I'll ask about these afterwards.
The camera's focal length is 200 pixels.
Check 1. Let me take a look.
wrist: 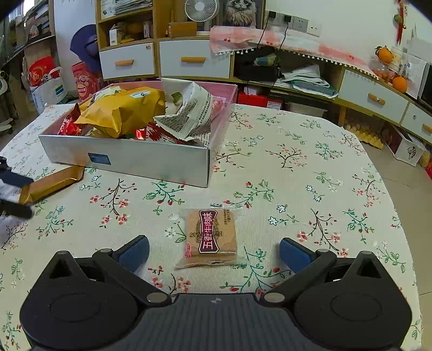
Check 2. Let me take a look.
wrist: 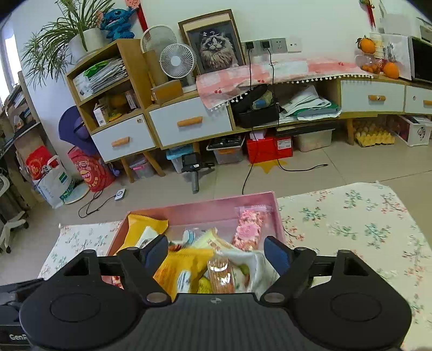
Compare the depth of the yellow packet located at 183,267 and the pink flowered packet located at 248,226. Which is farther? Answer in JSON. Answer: {"result": "pink flowered packet"}
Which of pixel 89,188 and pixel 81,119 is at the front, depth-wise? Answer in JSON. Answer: {"result": "pixel 81,119"}
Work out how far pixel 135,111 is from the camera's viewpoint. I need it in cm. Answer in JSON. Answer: {"result_cm": 92.0}
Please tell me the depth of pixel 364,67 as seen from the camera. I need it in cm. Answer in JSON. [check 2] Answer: {"result_cm": 73.1}
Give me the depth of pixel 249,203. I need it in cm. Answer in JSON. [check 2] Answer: {"result_cm": 30.0}
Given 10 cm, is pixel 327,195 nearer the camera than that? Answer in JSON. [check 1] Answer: {"result": false}
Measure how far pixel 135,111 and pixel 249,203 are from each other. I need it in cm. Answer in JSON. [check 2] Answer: {"result_cm": 89.1}
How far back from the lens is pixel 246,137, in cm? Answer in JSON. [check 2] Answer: {"result_cm": 98.6}
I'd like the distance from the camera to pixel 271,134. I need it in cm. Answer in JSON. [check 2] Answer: {"result_cm": 94.3}
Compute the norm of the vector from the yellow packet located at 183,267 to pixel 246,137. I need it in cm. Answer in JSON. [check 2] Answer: {"result_cm": 88.9}
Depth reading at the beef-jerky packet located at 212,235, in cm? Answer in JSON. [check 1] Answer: {"result_cm": 13.7}
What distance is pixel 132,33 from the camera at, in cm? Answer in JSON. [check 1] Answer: {"result_cm": 83.6}
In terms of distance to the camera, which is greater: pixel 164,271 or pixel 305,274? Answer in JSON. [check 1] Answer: {"result": "pixel 164,271"}
